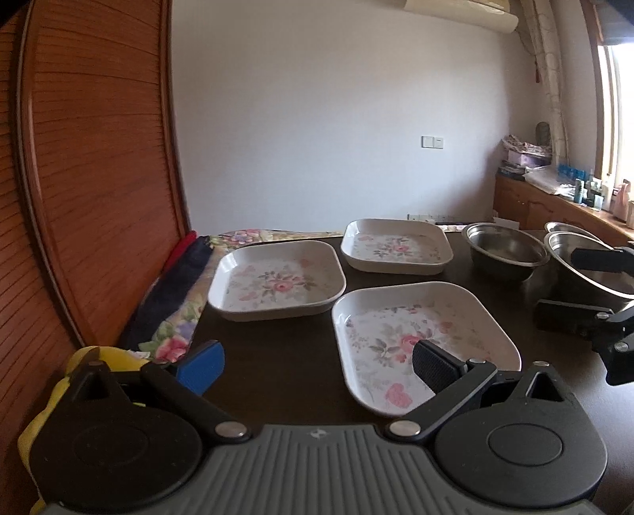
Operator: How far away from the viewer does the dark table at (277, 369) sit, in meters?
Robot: About 0.223 m from the camera.
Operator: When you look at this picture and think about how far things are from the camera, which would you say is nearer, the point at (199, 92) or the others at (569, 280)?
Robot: I'd say the others at (569, 280).
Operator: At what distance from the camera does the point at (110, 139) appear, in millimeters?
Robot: 582 mm.
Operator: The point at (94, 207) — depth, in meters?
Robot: I'd estimate 0.556 m.
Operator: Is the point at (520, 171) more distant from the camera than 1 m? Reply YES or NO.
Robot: YES
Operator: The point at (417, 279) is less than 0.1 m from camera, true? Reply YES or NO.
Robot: NO
